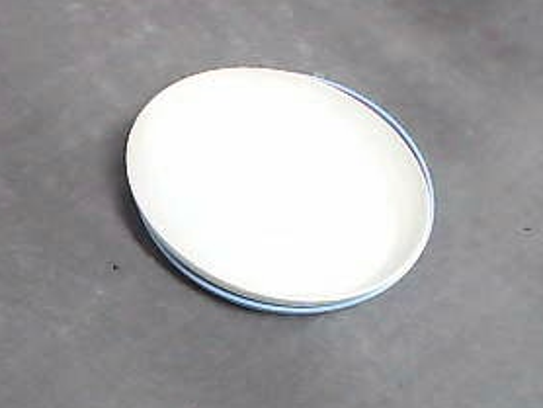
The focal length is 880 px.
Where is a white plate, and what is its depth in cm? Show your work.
Position in the image: (276, 184)
Endpoints: (126, 172), (434, 211)
Apparent size = √((434 − 126)² + (211 − 172)²) = 310 px
True size ≈ 20.2 cm
Distance = focal length × true size / apparent size = 880 × 20.2 / 310 = 57.3 cm
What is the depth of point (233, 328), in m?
0.544
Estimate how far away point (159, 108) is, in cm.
59.4
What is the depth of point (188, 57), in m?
0.664
